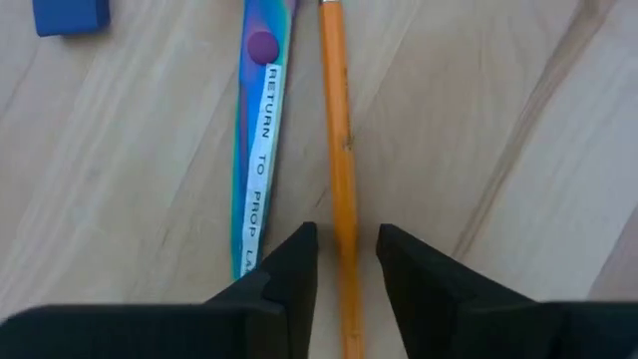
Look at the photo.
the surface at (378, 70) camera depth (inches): 4.1
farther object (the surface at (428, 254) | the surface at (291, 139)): surface at (291, 139)
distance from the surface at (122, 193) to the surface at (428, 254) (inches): 3.9
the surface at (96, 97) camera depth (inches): 4.2
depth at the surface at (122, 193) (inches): 4.3
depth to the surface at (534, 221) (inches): 4.1
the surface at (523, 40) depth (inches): 4.0
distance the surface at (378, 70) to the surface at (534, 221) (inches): 2.8
